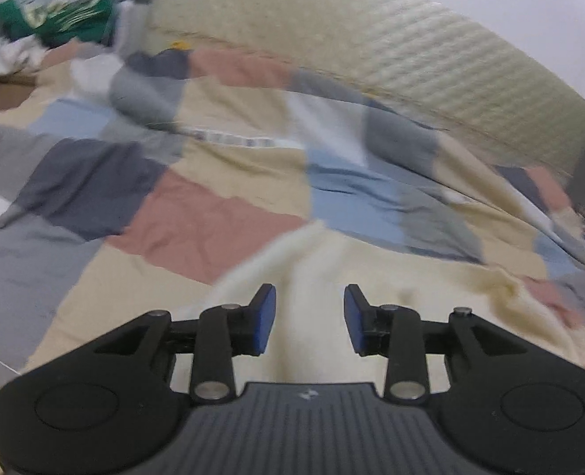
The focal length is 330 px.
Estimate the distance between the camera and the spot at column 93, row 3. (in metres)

0.746 m.

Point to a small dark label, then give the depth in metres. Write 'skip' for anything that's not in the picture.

skip

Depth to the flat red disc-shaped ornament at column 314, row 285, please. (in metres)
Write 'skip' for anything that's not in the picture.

skip

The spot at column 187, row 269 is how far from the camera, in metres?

0.355 m.

